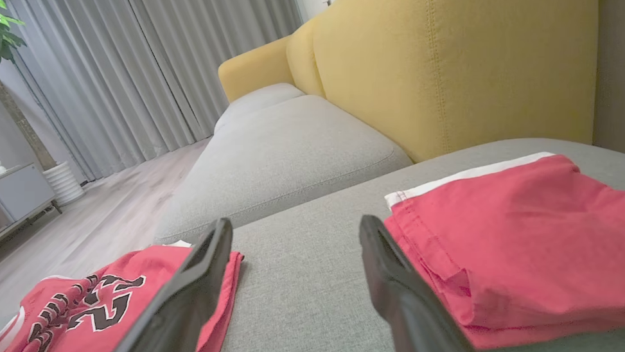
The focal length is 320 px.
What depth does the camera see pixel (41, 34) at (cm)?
~299.6 cm.
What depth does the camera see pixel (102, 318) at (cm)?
~30.5 cm.
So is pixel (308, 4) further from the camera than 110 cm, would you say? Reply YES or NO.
YES.
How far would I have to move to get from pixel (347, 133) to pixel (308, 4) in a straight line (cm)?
~240.0 cm.
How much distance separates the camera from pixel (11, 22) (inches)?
~100.6 in.
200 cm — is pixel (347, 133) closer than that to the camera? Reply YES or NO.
YES.
